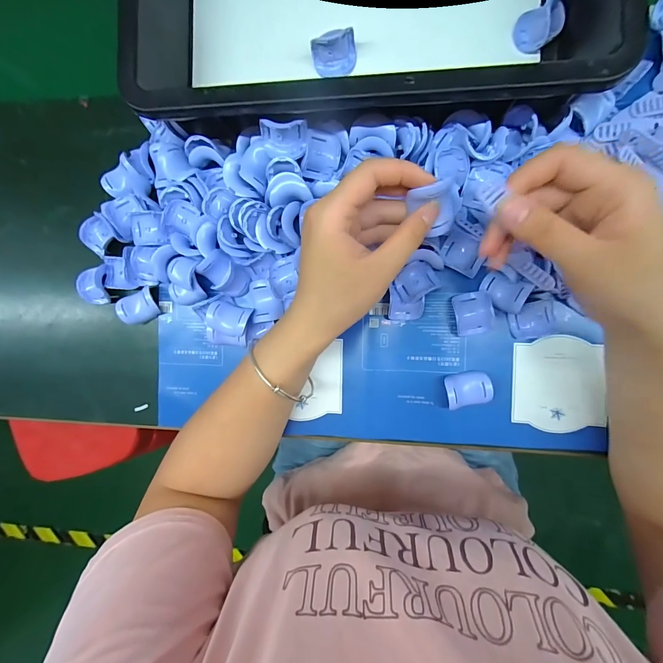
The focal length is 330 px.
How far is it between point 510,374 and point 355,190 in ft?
0.697

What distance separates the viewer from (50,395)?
0.349 m

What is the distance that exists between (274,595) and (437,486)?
226 mm

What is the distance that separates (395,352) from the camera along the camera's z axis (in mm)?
307

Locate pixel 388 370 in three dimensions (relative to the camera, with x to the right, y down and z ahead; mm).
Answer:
(53, 36, 311)

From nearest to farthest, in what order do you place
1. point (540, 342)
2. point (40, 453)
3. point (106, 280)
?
1. point (540, 342)
2. point (106, 280)
3. point (40, 453)

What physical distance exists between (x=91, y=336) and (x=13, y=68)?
38.2 centimetres

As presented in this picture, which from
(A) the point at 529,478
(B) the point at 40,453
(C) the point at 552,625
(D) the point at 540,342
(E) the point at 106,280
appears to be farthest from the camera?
(B) the point at 40,453

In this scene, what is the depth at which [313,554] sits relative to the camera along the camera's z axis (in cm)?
20.9

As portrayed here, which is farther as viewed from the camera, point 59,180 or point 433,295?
point 59,180

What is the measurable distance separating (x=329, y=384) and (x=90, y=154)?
0.321 meters

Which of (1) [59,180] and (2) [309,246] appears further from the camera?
(1) [59,180]

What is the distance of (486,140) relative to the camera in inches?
10.38

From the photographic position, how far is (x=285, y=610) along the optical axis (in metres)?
0.182

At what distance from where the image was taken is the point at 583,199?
0.606ft

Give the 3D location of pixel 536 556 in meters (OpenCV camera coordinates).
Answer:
(0.132, 0.145, 0.215)

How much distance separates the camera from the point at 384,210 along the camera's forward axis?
234mm

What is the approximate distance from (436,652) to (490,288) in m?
0.243

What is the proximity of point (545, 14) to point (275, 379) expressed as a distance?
354 millimetres

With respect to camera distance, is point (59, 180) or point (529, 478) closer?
point (59, 180)

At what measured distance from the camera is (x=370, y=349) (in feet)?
1.012

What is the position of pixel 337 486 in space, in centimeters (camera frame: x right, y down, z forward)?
(0.7, 16.9, 36.4)

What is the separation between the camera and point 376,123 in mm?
269
